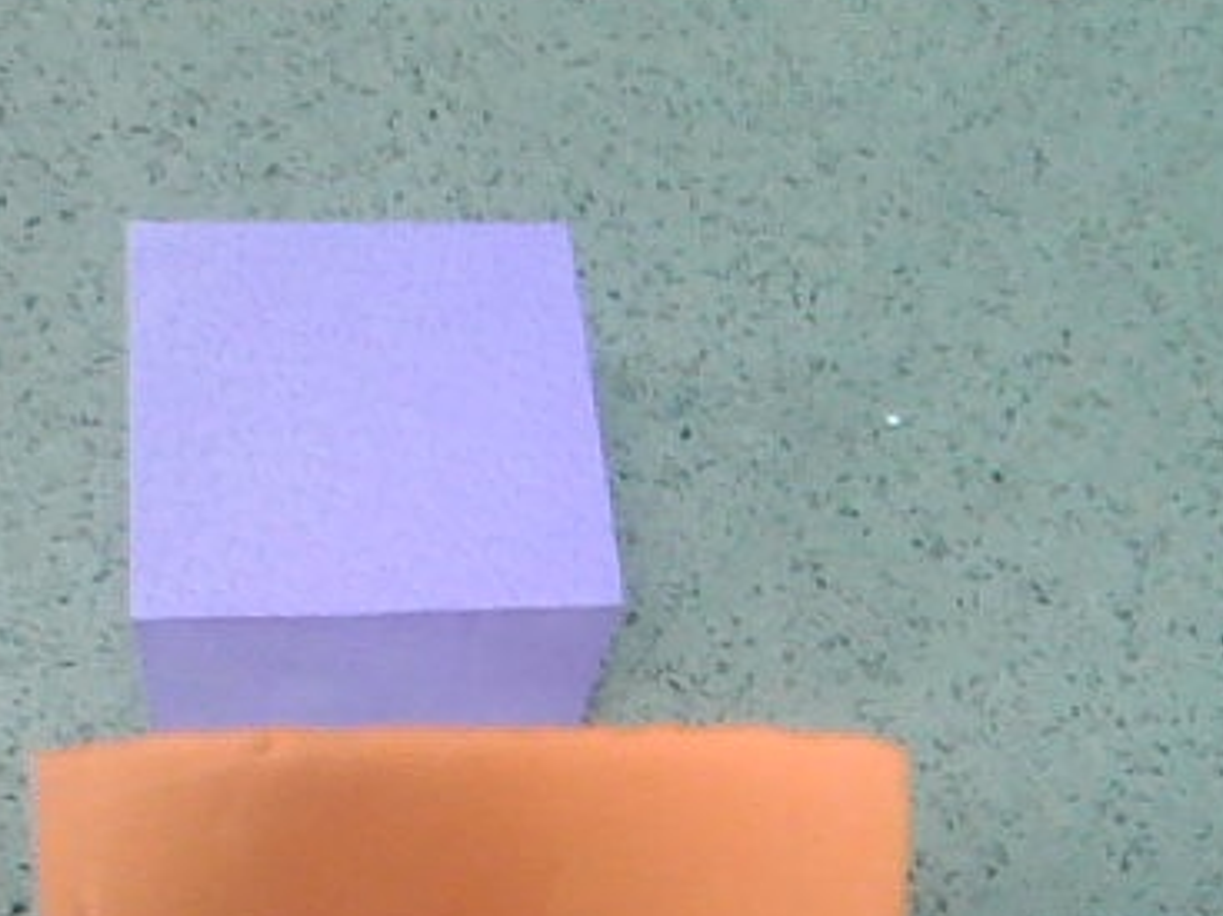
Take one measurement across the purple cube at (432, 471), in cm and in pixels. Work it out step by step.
True size ≈ 6.0 cm
Edge pixels: (130, 475), (606, 469)
Size in the image = √((606 − 130)² + (475 − 469)²) = 476 px
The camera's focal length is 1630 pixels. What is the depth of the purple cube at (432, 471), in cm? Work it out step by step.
Depth = focal length × true size / size in the image = 1630 × 6.0 / 476 = 20.5 cm
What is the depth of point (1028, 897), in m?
0.25
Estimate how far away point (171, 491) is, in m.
0.20
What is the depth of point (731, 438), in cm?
28.7
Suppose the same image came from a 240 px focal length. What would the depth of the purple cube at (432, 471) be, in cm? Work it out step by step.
Depth = focal length × true size / size in the image = 240 × 6.0 / 476 = 3.0 cm
